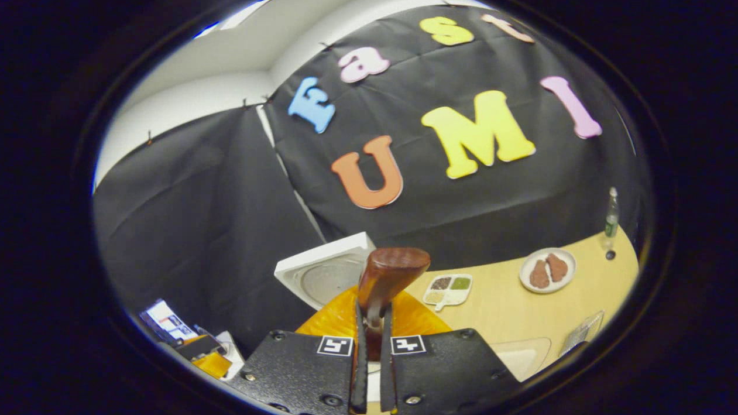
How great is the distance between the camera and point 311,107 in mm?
788

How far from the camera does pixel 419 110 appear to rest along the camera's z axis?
2.044ft

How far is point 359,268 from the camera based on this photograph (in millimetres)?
315

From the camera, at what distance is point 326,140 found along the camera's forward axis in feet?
2.730

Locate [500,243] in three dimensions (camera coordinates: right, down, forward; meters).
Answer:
(0.514, 0.157, 0.587)

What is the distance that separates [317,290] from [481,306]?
46.7 centimetres

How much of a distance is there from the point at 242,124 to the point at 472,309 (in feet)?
4.703

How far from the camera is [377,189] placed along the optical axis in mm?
796

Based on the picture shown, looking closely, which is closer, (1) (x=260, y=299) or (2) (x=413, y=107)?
(2) (x=413, y=107)

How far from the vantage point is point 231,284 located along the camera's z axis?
789 mm

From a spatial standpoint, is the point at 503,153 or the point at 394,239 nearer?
the point at 503,153

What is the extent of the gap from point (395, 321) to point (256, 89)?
59.63 inches

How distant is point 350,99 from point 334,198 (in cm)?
54.3

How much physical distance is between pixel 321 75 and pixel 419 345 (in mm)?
1134

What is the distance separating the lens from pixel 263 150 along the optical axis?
825 millimetres

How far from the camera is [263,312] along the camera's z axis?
0.843 meters

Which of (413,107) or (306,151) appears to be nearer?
(413,107)

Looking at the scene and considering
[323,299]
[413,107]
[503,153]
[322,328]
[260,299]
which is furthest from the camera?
[260,299]

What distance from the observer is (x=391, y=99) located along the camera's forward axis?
0.651 meters

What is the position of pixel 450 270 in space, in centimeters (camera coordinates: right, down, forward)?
(33.7, 29.0, 67.8)

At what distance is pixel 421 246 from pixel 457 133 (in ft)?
1.781

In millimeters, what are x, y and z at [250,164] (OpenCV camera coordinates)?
(-624, -260, 820)

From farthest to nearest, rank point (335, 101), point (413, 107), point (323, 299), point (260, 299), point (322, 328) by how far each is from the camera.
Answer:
1. point (260, 299)
2. point (335, 101)
3. point (413, 107)
4. point (323, 299)
5. point (322, 328)
